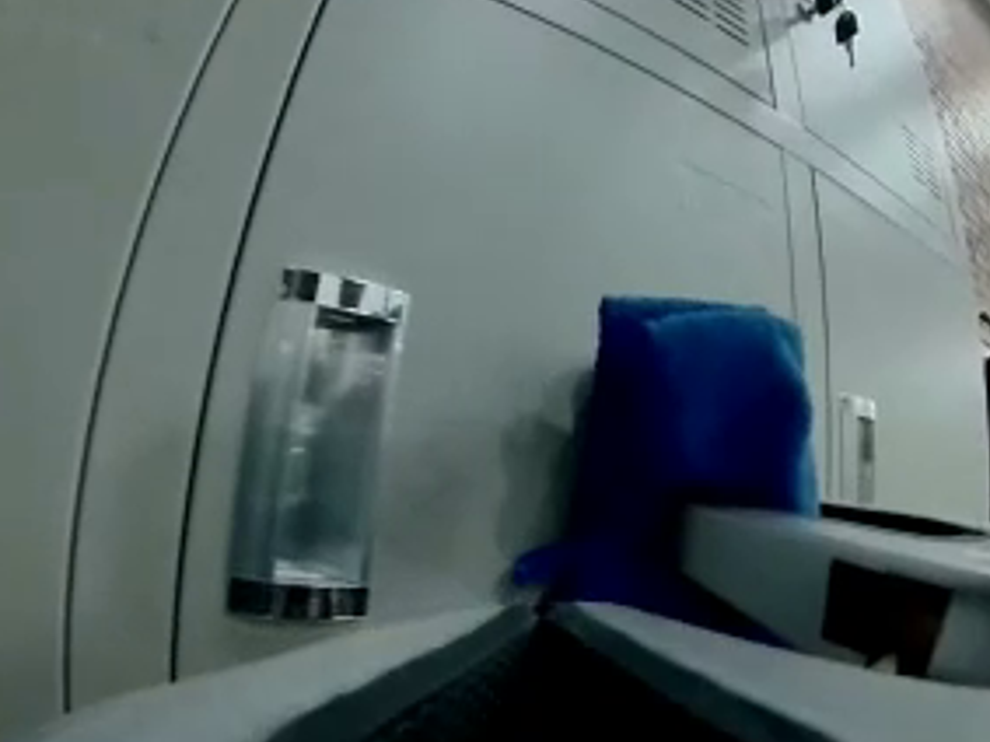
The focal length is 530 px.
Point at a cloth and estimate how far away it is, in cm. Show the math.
Location: (687, 453)
Opposite edges: (577, 428), (816, 508)
Size in pixels = √((816 − 577)² + (508 − 428)²) = 252 px
True size ≈ 7.9 cm
Depth = focal length × true size ÷ size in pixels = 530 × 7.9 ÷ 252 = 16.6 cm
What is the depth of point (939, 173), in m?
0.442
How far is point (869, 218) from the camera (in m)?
0.337
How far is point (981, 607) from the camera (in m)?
0.088
